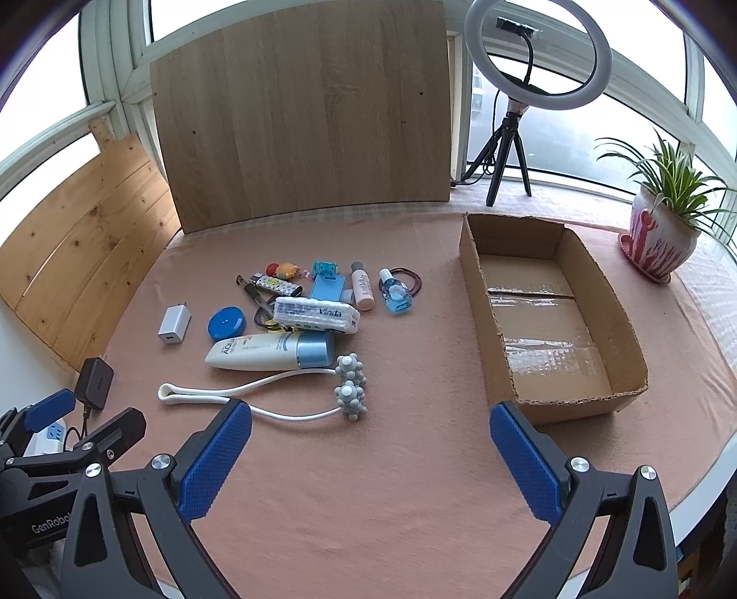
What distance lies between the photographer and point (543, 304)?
306mm

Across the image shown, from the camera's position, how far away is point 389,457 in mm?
221

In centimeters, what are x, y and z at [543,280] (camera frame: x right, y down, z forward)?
(23.5, -5.3, 33.1)

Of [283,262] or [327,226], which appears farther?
[327,226]

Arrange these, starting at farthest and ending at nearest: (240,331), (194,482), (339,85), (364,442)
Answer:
(339,85) > (240,331) > (364,442) > (194,482)

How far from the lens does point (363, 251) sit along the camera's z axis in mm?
396

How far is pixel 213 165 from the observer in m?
0.416

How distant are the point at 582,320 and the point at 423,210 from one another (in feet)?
1.042

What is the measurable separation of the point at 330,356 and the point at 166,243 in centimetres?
49.3

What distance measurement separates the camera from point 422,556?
162 millimetres

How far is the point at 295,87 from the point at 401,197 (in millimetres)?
282

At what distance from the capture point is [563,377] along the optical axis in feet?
0.797

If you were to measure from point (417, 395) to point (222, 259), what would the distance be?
1.214ft

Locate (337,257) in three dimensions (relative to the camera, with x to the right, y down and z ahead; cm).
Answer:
(-4.6, -8.6, 39.0)

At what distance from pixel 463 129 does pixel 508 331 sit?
437mm

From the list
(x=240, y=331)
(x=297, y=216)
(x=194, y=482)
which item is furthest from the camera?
(x=297, y=216)

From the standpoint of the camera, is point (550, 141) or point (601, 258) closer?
point (601, 258)

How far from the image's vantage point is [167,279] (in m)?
0.401

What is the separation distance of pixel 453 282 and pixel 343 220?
0.725ft

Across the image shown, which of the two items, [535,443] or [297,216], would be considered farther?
[297,216]

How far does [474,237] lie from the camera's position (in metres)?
0.356

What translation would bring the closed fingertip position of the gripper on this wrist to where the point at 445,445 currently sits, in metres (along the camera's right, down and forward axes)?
(0.064, 0.073, 0.094)

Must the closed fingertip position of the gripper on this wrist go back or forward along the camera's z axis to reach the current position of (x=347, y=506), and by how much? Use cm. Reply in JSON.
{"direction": "forward", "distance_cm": 6.6}

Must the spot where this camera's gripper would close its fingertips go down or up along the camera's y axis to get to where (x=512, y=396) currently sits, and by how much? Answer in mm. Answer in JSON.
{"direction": "down", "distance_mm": 20}

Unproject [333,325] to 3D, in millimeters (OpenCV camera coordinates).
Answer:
(-33, 6, 254)

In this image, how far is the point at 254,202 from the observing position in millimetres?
476

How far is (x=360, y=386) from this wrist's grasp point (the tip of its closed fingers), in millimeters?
124
